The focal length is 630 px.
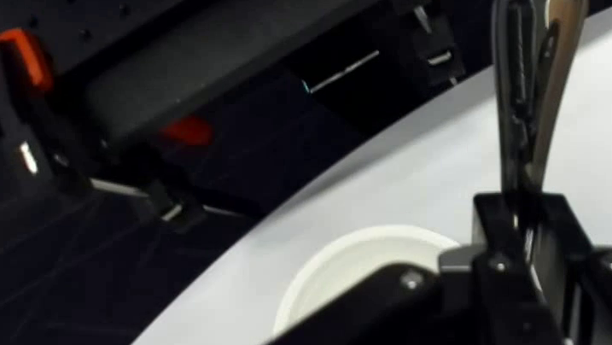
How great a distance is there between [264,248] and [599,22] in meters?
0.294

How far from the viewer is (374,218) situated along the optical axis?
0.453 m

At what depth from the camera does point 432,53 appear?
1.149 ft

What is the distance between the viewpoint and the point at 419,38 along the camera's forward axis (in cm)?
35.3

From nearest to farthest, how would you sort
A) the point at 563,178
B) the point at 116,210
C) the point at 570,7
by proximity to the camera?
the point at 570,7 → the point at 563,178 → the point at 116,210

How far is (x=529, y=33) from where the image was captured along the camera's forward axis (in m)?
0.147

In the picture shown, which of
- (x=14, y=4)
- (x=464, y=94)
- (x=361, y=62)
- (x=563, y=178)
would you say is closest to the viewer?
(x=14, y=4)

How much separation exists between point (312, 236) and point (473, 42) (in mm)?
921

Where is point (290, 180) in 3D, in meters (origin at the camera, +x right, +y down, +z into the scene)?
(-0.030, 0.017, 1.347)

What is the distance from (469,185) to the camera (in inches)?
16.99

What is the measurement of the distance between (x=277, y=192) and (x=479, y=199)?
1199 millimetres

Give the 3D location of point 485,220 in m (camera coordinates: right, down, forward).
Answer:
(0.044, 0.012, 0.148)

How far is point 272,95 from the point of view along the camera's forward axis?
1.397 m

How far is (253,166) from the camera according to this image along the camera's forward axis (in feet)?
4.549

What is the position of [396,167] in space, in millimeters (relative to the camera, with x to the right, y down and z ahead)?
(66, -3, 452)

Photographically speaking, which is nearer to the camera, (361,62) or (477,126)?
(477,126)

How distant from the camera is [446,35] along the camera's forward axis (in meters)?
0.351

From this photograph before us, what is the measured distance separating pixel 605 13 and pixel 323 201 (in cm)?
24.4

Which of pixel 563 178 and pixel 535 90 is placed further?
pixel 563 178

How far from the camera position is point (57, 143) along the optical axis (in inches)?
14.02

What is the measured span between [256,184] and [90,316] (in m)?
0.518

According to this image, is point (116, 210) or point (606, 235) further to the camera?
point (116, 210)

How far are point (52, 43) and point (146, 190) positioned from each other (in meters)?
0.116
